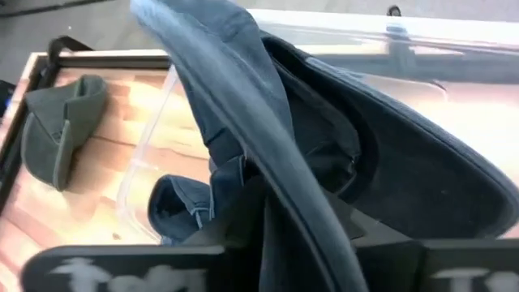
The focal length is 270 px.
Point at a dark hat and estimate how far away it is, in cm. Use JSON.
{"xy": [66, 106], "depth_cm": 41.4}
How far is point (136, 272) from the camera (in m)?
0.034
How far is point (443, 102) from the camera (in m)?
0.243
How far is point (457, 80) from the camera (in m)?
0.242
